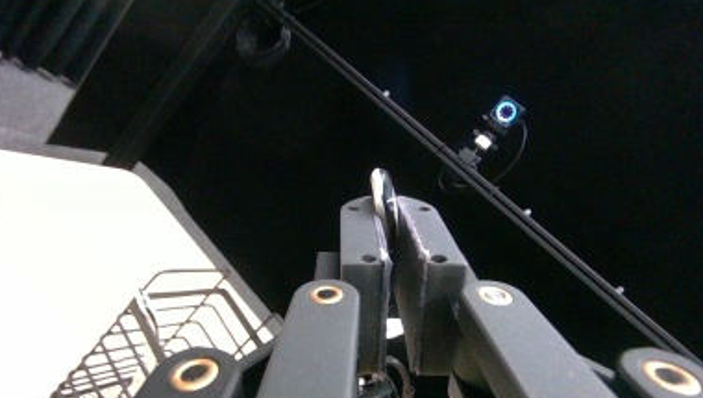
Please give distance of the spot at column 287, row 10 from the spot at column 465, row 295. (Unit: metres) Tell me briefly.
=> It's about 1.553 meters.
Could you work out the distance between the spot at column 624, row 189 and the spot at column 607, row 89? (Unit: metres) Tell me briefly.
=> Somewhere around 0.279 meters.
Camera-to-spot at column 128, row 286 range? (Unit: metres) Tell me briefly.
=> About 0.410 meters.
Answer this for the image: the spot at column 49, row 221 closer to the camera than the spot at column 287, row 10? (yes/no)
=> Yes.
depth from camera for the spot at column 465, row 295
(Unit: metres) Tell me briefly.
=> Somewhere near 0.071 meters.
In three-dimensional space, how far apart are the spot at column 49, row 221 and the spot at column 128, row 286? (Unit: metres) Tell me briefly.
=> About 0.103 meters apart.
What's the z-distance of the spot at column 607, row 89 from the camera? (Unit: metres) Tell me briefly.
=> I'd say 1.103 meters.
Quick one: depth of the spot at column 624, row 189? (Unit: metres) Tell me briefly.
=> I'd estimate 1.074 meters.
